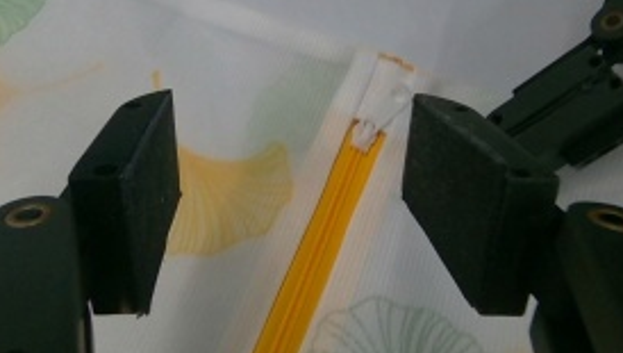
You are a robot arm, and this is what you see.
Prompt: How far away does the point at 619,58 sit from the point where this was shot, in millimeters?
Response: 137 mm from the camera.

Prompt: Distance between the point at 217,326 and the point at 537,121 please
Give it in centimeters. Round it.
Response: Roughly 10 cm.

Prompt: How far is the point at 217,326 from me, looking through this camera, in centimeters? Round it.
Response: Somewhere near 13 cm.

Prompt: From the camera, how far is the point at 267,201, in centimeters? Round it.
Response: Roughly 15 cm.

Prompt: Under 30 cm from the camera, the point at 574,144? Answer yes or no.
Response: yes

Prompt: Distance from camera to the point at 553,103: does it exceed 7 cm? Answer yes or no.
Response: yes

